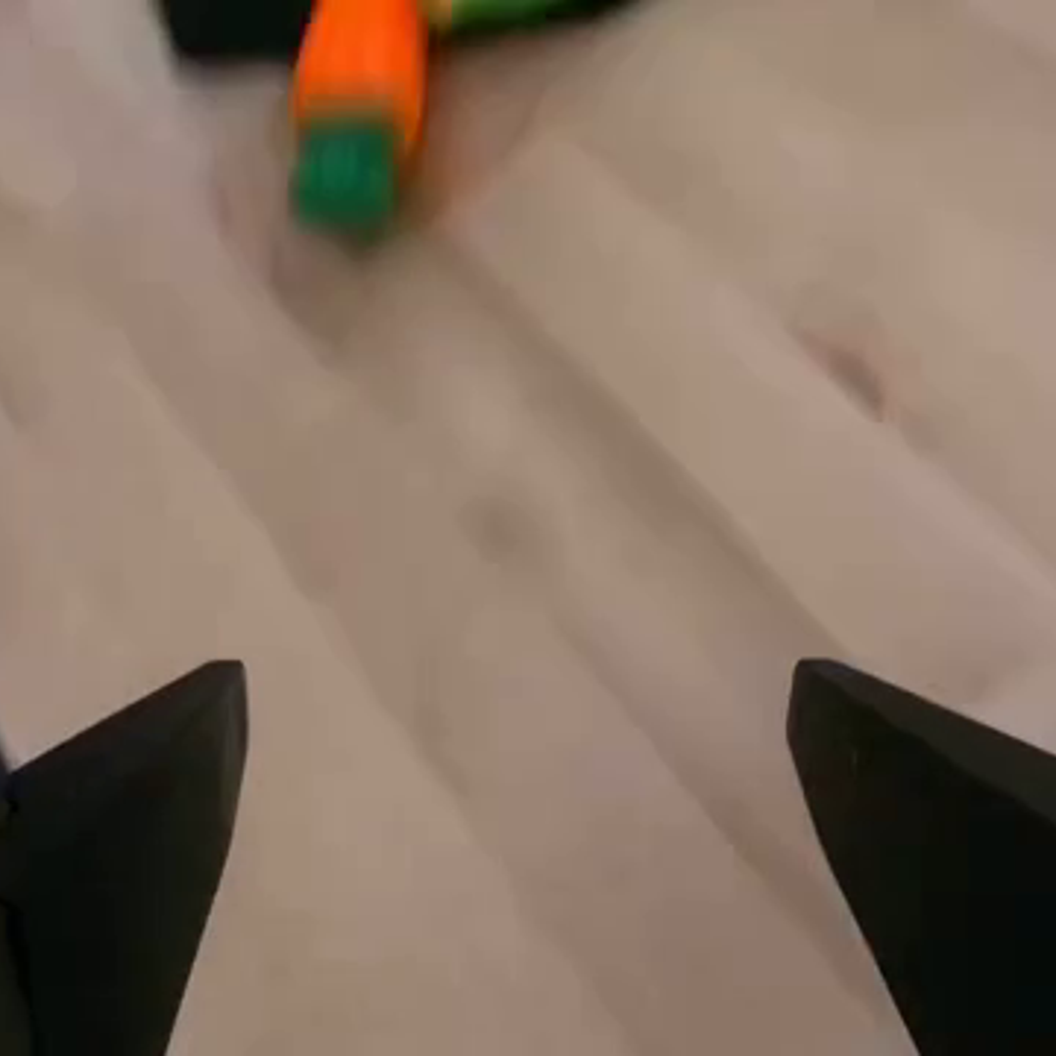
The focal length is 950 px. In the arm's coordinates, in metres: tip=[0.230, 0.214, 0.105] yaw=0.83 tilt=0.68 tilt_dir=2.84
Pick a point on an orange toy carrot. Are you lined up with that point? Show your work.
Orange toy carrot: pixel (365, 45)
Where the gripper would land if lowered straight down: (661, 739)
Gap right in the image ≈ -0.065 m
Gap up in the image ≈ 0.183 m
Image right, in the arm's axes = (cos(yaw), sin(yaw)) = (cos(0.83), sin(0.83)) = (0.675, 0.738)
Image up, in the arm's axes = (-sin(yaw), cos(yaw)) = (-0.738, 0.675)
Move = gap right * image right + gap up * image up = -0.065 * (0.675, 0.738) + 0.183 * (-0.738, 0.675) = (-0.179, 0.076) m
New position = tip + move = (0.230, 0.214) + (-0.179, 0.076) = (0.051, 0.290) m
Distance to move = sqrt((-0.179)^2 + 0.076^2) = 0.194 m
Lined up (within 0.02 m)? 0.194 >= 0.02, so no
